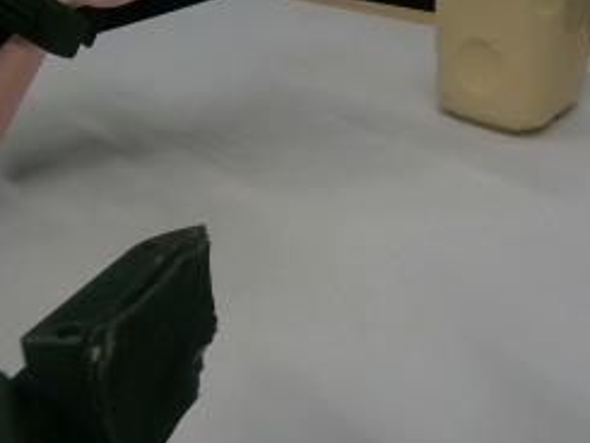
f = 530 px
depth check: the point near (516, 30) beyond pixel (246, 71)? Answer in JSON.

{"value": false}

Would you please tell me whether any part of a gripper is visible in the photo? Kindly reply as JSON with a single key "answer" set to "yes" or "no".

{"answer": "yes"}

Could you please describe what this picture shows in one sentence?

A dark, worn gripper finger reaches in over a pale grey-white surface, with part of a cream-coloured object with round dents at the upper right and another dark piece at the upper left.

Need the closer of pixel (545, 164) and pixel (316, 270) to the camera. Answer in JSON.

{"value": "pixel (316, 270)"}

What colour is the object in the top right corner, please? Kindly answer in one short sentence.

It is a pale yellow or cream colour.

